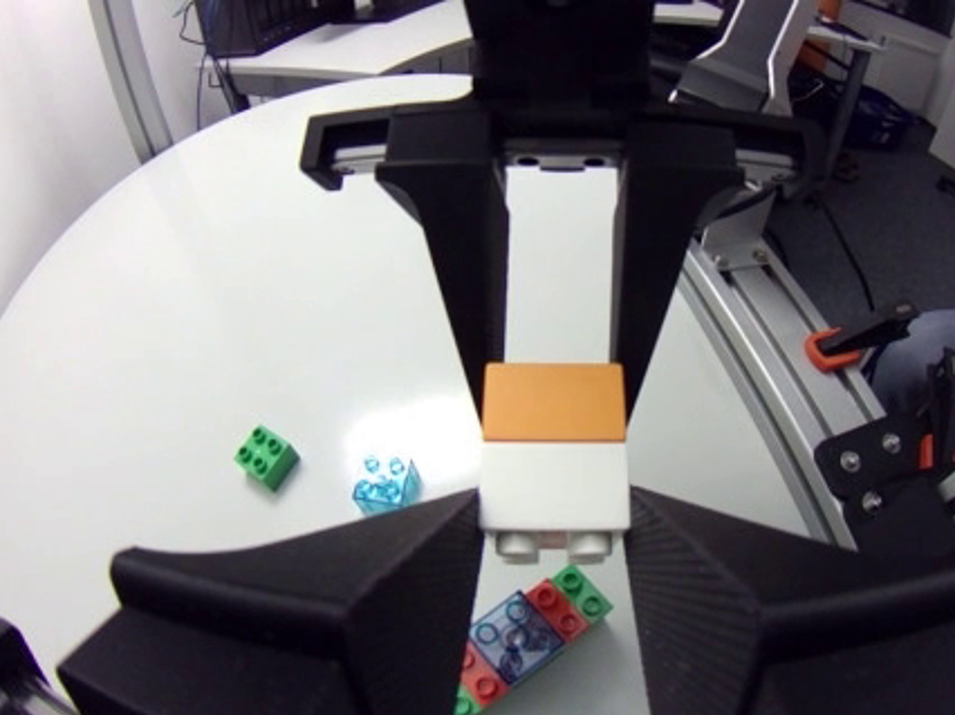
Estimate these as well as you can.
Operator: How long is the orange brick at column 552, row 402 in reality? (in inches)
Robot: 1.2
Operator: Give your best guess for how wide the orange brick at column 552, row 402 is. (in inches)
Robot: 0.7
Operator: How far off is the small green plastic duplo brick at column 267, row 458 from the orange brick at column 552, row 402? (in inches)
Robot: 10.0
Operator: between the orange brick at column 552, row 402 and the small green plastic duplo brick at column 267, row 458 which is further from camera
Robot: small green plastic duplo brick
